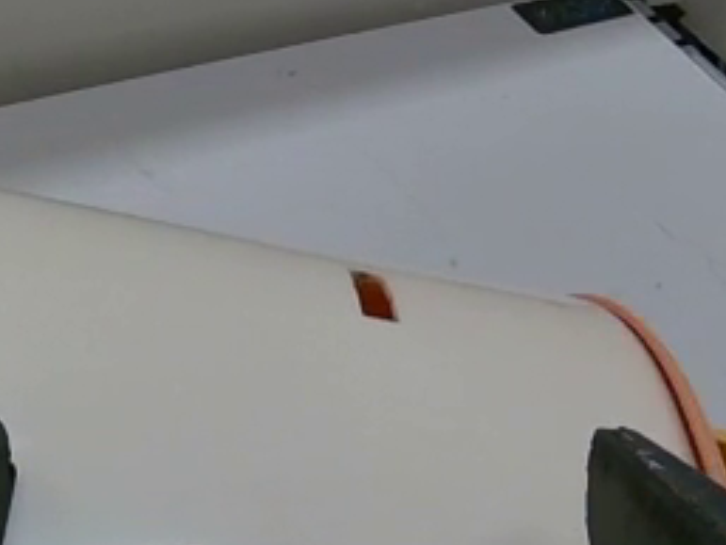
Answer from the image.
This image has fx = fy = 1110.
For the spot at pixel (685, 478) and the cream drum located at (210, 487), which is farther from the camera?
the cream drum located at (210, 487)
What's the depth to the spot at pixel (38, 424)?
15.2 centimeters
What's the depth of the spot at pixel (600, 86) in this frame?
74.9 centimeters
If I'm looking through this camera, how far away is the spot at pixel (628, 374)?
20.7 centimeters
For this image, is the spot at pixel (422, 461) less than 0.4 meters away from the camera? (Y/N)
Y
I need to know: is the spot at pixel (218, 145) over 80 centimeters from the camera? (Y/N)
N
